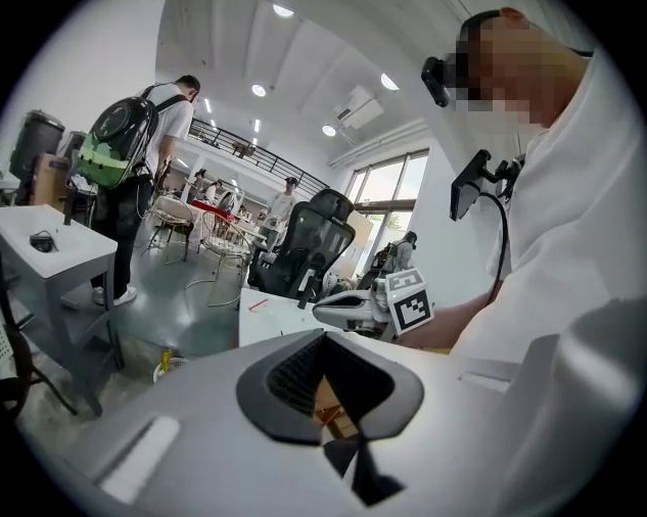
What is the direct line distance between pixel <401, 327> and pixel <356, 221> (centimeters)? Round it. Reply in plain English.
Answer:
Between pixel <401, 327> and pixel <356, 221>, the distance is 351 cm.
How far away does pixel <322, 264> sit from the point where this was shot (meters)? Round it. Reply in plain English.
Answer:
Relative to the camera, pixel <322, 264> sits at a depth of 1.13 m.
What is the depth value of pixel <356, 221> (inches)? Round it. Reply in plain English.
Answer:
The distance from the camera to pixel <356, 221> is 138 in.
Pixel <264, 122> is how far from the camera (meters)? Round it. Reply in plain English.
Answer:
The estimated depth of pixel <264, 122> from the camera is 4.44 m.
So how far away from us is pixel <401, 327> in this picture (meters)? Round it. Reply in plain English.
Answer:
The distance between the lens and pixel <401, 327> is 0.21 m.
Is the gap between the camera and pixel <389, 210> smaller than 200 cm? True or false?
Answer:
False.
